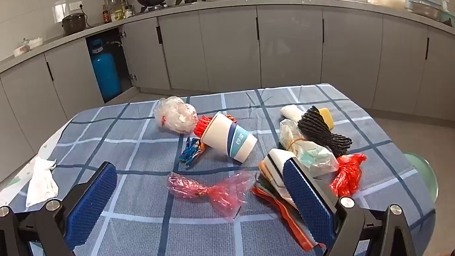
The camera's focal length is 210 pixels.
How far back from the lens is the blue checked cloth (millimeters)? about 227 mm
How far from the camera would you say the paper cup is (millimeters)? about 350 mm
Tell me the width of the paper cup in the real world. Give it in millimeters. about 56 mm
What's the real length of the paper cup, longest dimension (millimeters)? about 88 mm
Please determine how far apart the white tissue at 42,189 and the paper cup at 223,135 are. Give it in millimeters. about 405 mm
